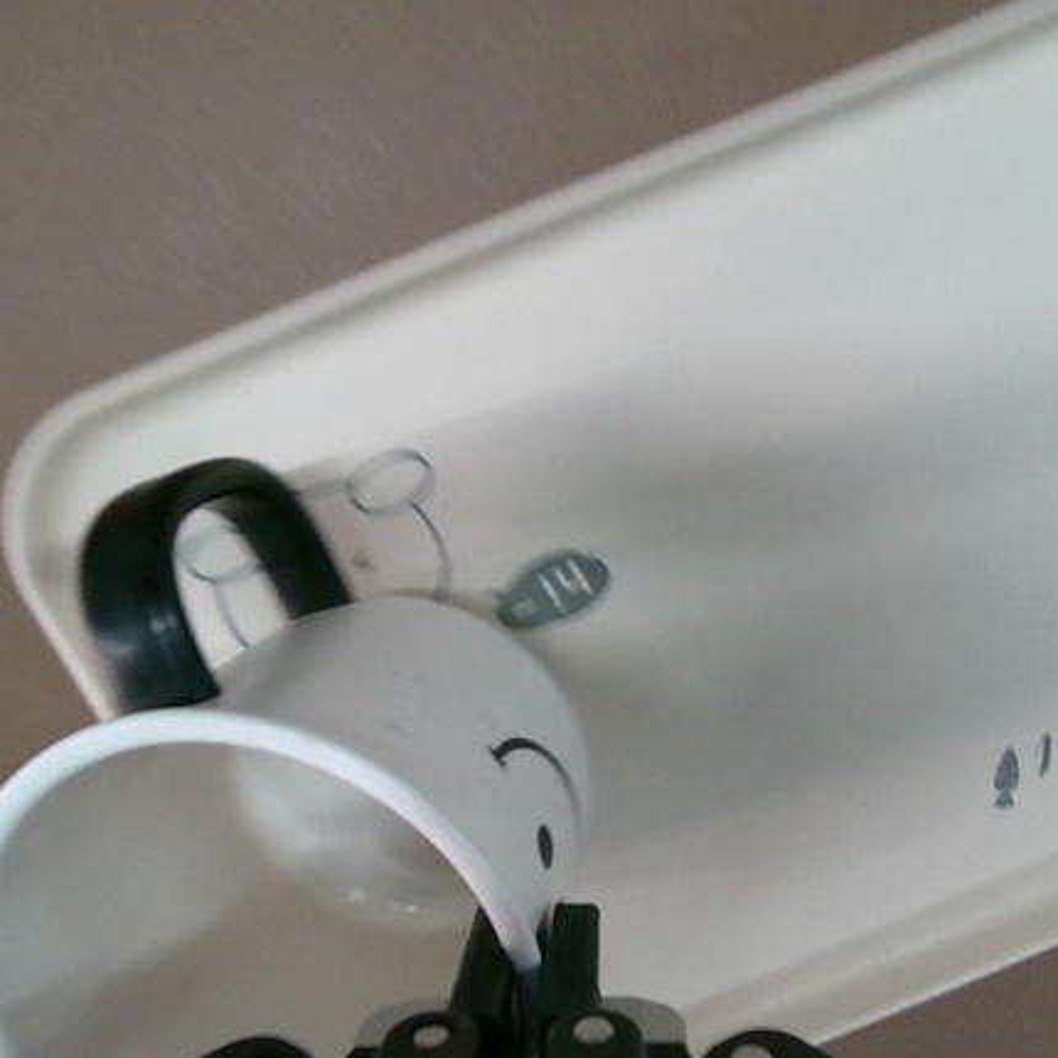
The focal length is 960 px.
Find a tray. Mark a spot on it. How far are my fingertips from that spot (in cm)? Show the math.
Where the fingertips would meet: pixel (538, 961), depth ≈ 16.4 cm
Tray: pixel (899, 436), depth ≈ 22.7 cm
Ahead = object depth - fingertip depth = 22.7 - 16.4 = 6.3 cm
Right of the fingertips ≈ 8.2 cm
Down from the fingertips ≈ -10.1 cm
Straight-line distance = √(ahead² + right² + down²) = √(6.3² + 8.2² + (-10.1)²) = 14.5 cm
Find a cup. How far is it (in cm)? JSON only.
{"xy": [264, 850], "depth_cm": 21.3}
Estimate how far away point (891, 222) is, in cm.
21.4
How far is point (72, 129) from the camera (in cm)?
19.3
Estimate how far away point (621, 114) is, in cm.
20.3
